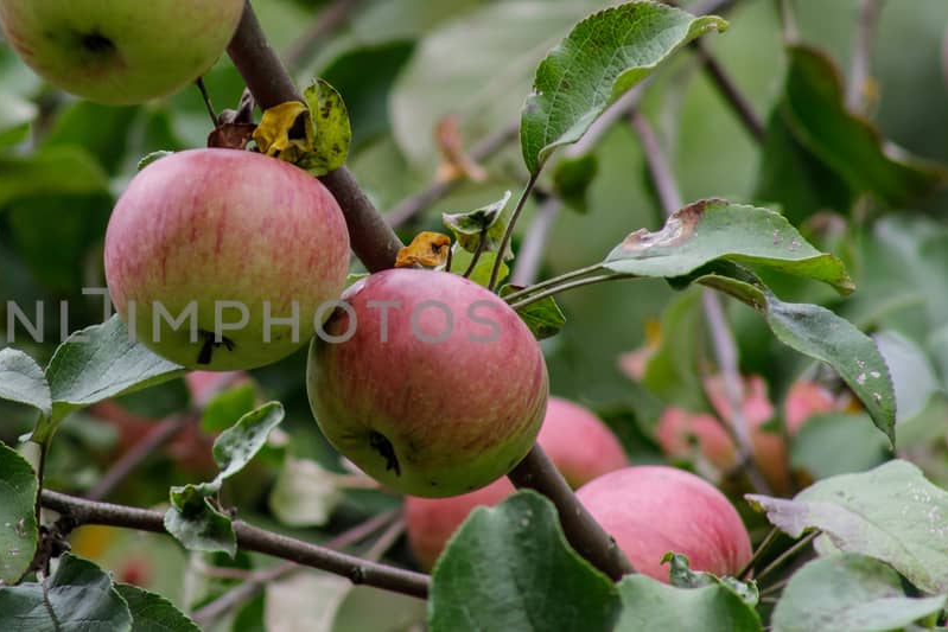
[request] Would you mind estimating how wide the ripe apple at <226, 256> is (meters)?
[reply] About 0.065 m.
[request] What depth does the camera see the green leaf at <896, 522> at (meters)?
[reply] About 0.693 m.
